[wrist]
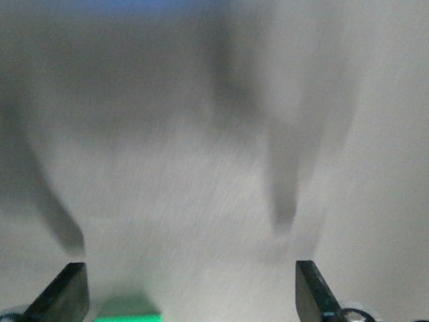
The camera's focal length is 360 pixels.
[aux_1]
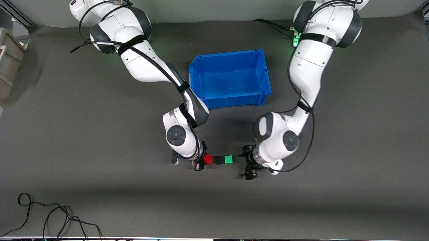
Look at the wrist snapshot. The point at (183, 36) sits 11 centimetres from the camera.
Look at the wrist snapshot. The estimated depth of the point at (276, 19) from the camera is 10 centimetres.
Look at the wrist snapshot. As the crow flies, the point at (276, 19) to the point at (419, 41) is 5 centimetres.
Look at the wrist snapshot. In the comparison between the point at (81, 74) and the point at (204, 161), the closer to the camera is the point at (81, 74).
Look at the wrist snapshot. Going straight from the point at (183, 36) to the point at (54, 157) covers 6 centimetres.
